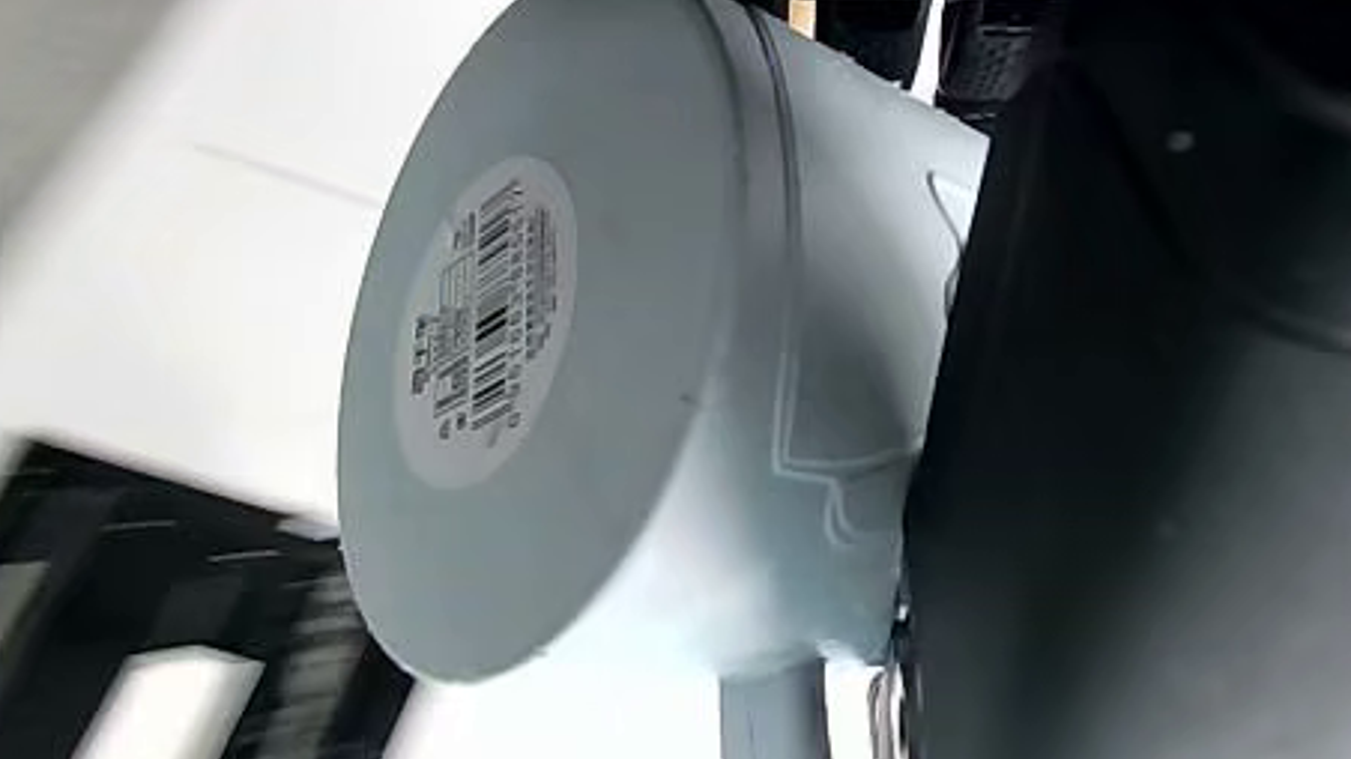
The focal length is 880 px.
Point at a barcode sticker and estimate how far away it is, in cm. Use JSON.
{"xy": [491, 300], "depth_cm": 8.5}
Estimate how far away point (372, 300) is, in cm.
10.5
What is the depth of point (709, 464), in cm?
6.3
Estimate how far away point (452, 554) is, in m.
0.079
